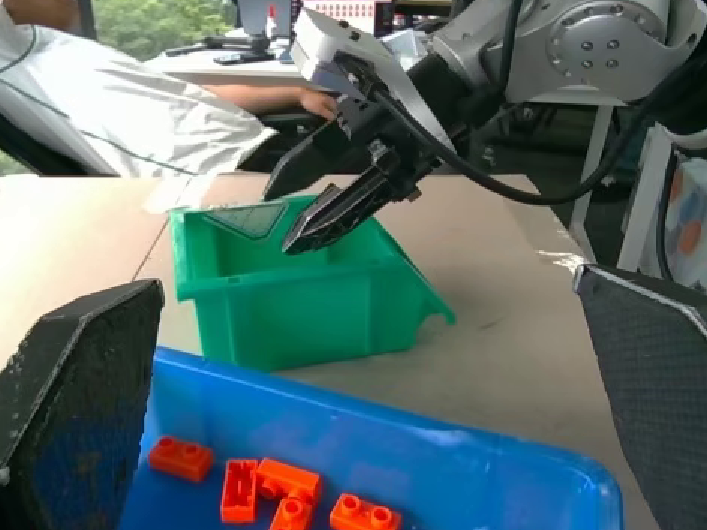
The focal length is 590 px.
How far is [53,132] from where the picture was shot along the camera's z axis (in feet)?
3.301

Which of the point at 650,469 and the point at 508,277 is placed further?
the point at 508,277

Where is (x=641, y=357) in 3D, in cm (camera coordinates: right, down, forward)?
(3.9, 1.3, 8.2)

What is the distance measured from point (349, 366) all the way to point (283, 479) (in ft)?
0.388

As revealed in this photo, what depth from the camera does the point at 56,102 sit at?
988mm

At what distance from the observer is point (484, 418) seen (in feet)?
1.097

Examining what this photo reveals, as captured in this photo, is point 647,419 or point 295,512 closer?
point 647,419

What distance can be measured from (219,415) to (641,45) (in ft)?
0.845

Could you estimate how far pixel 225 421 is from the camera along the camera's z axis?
26.9 centimetres

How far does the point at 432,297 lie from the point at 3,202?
0.475m

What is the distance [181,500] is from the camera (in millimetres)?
265

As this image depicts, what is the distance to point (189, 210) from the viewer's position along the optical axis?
1.208 feet

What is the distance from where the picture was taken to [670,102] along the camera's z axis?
0.300m

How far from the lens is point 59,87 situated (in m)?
0.988

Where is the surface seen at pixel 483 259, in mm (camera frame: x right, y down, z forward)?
(104, -4, 485)

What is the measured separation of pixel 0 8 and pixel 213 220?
87.7 cm

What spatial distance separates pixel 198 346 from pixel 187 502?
0.430 ft

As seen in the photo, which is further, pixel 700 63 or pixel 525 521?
pixel 700 63

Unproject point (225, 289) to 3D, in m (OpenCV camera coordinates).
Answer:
(-0.067, 0.013, 0.304)

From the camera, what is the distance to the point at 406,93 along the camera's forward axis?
0.951 feet

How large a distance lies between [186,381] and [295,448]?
0.059 meters

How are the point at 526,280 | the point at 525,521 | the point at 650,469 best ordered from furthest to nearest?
the point at 526,280 → the point at 525,521 → the point at 650,469

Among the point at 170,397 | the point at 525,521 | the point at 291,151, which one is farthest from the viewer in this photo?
the point at 291,151
